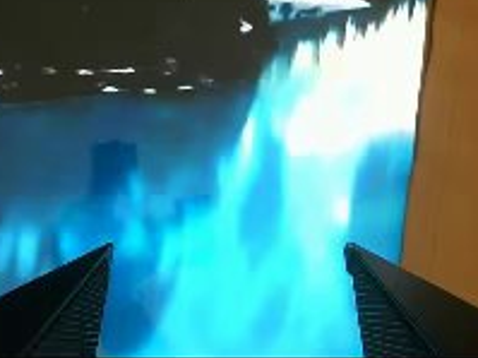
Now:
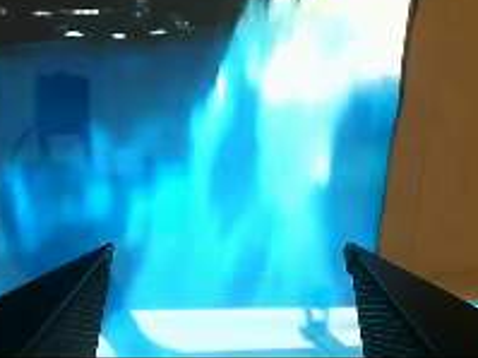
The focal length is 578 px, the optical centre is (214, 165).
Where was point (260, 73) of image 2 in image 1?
[284, 127]
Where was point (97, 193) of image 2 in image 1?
[134, 232]
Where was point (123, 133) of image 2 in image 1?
[159, 178]
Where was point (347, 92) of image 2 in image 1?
[364, 144]
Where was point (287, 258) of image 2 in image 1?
[309, 298]
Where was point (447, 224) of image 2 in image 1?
[467, 270]
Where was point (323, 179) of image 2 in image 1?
[343, 222]
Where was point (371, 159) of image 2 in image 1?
[388, 206]
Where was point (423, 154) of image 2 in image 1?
[440, 203]
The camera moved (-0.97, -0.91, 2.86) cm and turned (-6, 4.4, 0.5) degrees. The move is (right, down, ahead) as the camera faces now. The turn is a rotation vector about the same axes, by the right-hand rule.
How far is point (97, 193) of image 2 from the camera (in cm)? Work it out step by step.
In image 1: (134, 232)
Lens distortion: small
Without the rotation = (134, 232) rotated by (6, -4.4, -0.5) degrees = (89, 173)
Shift in y = 173 - 193 = -20 px
Pixels from centre = 173 - 165 = 8 px
Depth = (focal length * move down - pixels from centre * move ahead) / shift = (578 * (-0.91) - 8 * 2.86) / (-20) = (-525.98 - 22.88) / (-20) = -548.86 / (-20) = 27.4 cm
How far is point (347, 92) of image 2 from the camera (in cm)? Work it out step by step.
In image 1: (364, 144)
Lens distortion: small
Without the rotation = (364, 144) rotated by (6, -4.4, -0.5) degrees = (318, 83)
Shift in x = 318 - 347 = -29 px
Pixels from centre = 318 - 214 = 104 px
Depth = (focal length * move right - pixels from centre * move ahead) / shift = (578 * (-0.97) - 104 * 2.86) / (-29) = (-560.66 - 297.44) / (-29) = -858.1 / (-29) = 29.6 cm
